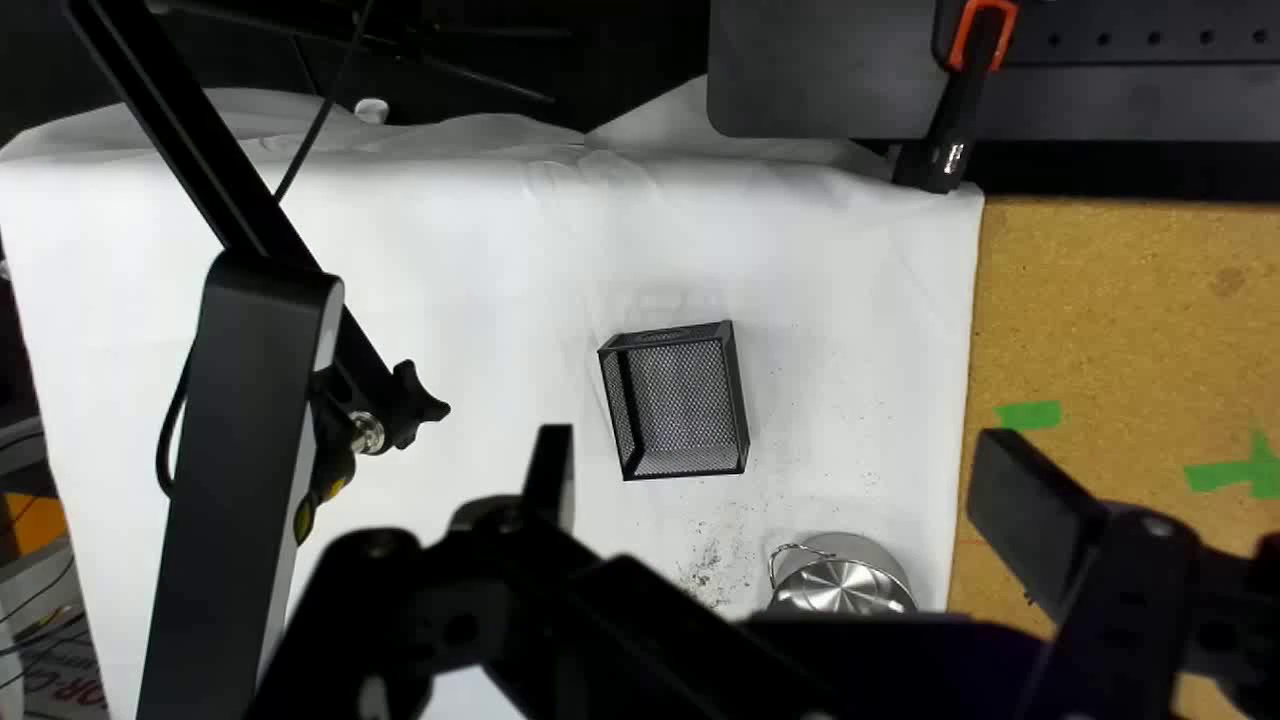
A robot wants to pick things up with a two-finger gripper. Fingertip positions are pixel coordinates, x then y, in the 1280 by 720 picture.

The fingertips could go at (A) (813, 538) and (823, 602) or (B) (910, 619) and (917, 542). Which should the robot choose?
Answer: A

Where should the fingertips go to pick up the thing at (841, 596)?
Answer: [[819, 608], [827, 532]]

